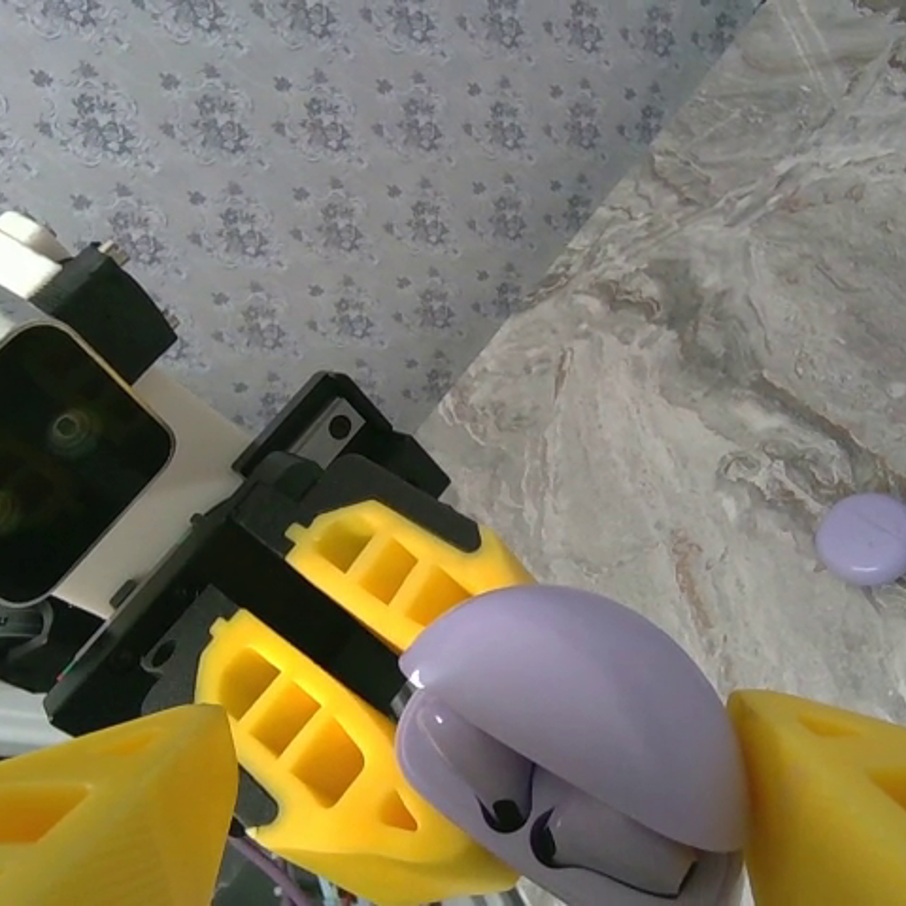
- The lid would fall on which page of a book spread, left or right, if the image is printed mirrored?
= left
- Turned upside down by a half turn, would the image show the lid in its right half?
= no
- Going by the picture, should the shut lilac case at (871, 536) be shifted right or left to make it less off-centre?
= left
